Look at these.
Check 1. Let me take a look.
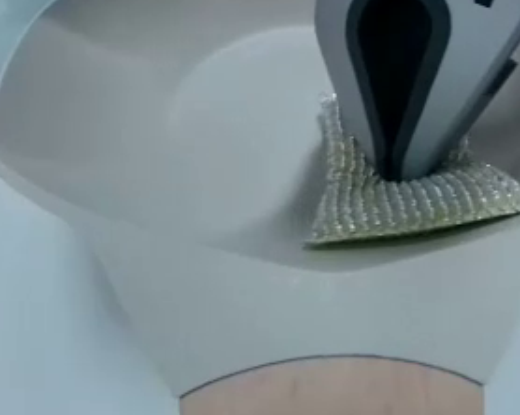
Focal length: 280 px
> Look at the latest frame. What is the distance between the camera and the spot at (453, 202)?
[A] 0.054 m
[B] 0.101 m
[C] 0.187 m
B
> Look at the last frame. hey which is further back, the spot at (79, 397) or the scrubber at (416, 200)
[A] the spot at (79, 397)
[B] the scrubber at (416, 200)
A
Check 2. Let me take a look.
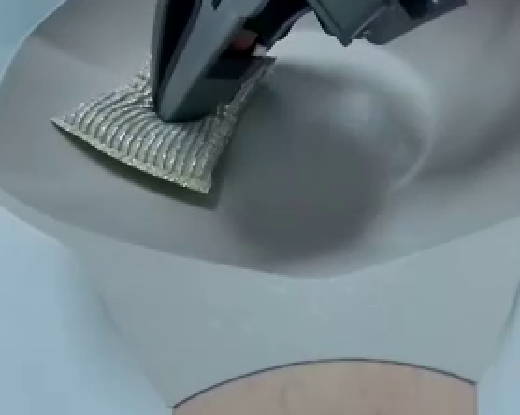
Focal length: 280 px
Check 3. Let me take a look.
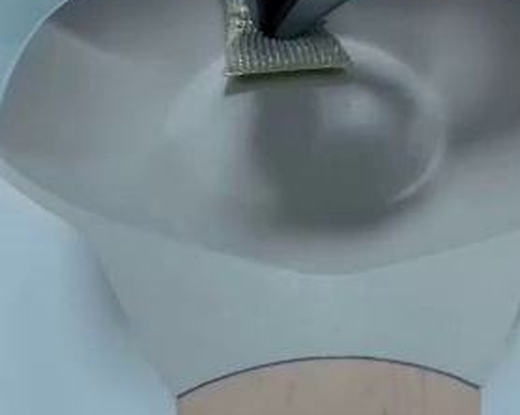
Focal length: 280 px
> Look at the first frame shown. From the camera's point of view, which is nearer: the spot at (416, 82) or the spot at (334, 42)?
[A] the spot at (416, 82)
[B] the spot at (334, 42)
A
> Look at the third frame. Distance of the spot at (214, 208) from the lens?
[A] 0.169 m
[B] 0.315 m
A
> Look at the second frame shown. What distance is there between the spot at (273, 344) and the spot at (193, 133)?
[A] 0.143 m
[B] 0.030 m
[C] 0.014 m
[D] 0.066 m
A
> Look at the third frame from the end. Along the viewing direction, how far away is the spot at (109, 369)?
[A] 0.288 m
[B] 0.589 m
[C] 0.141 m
C
